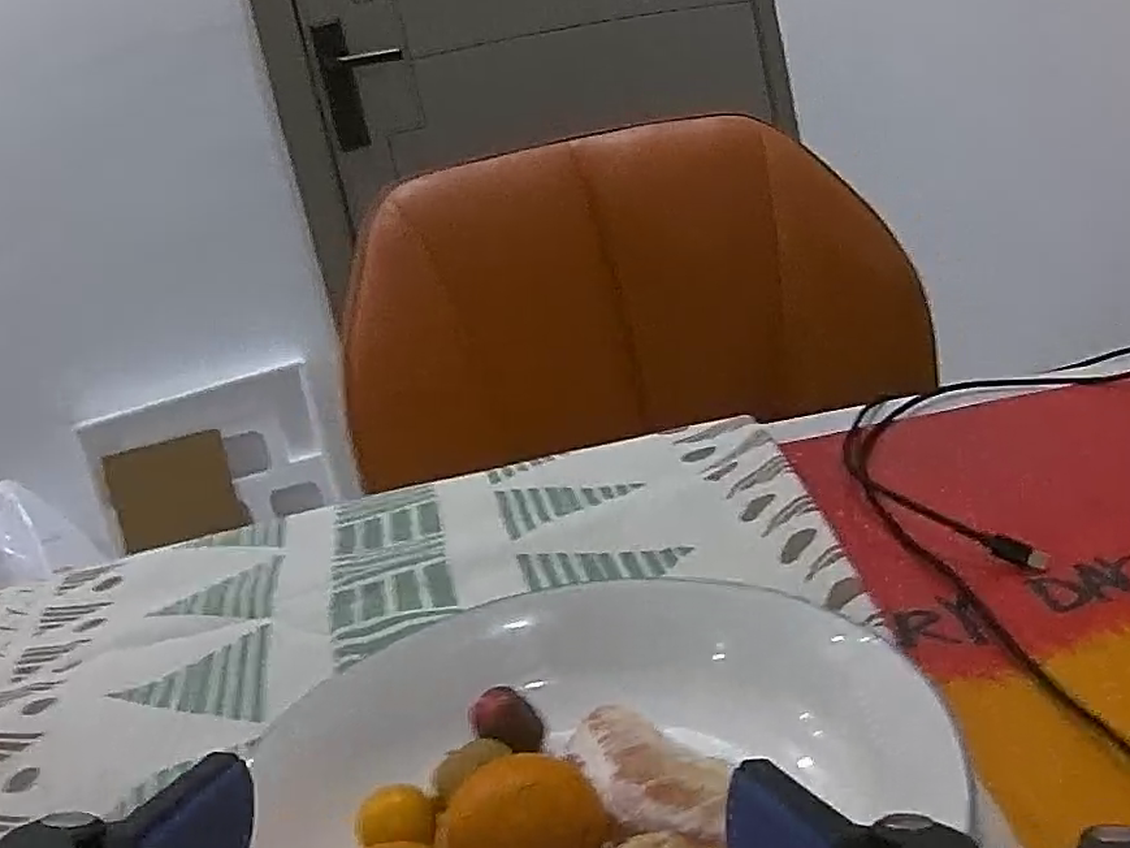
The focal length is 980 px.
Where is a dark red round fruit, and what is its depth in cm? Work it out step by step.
Pixel: (503, 715)
Edge pixels: (473, 703), (545, 733)
Size in pixels = √((545 - 473)² + (733 - 703)²) = 78 px
True size ≈ 2.5 cm
Distance from the camera = focal length · true size / size in pixels = 980 · 2.5 / 78 = 31.4 cm
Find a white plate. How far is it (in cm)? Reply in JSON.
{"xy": [749, 675], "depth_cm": 29.1}
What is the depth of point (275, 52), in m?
1.491
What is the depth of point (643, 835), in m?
0.239
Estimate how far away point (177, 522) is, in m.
1.769
